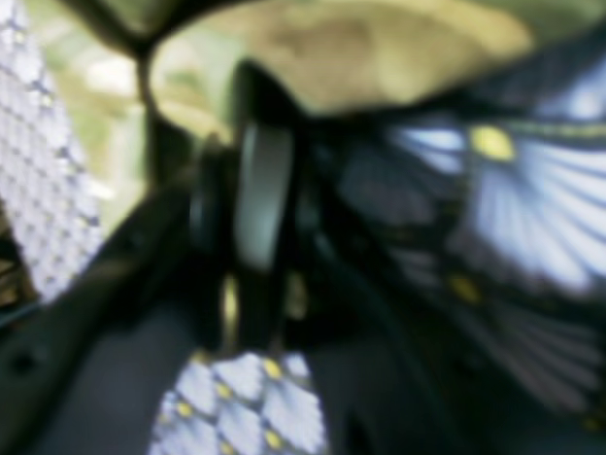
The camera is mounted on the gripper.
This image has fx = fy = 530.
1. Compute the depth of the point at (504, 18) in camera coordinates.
About 7.0 centimetres
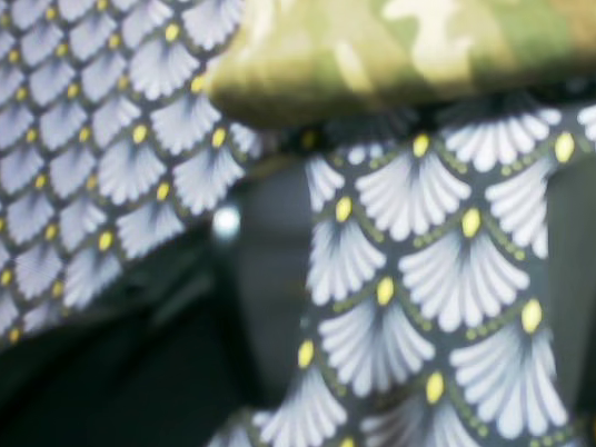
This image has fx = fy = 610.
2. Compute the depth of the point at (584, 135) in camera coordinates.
About 12.8 centimetres
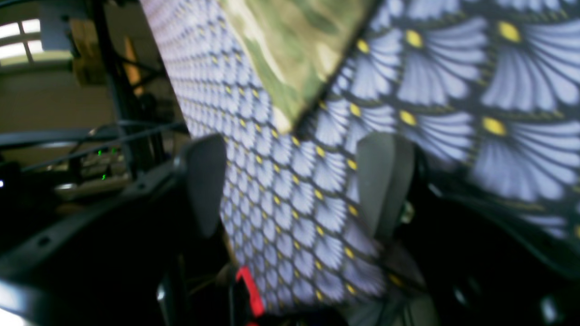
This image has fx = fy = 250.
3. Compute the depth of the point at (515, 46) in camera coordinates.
About 7.4 centimetres
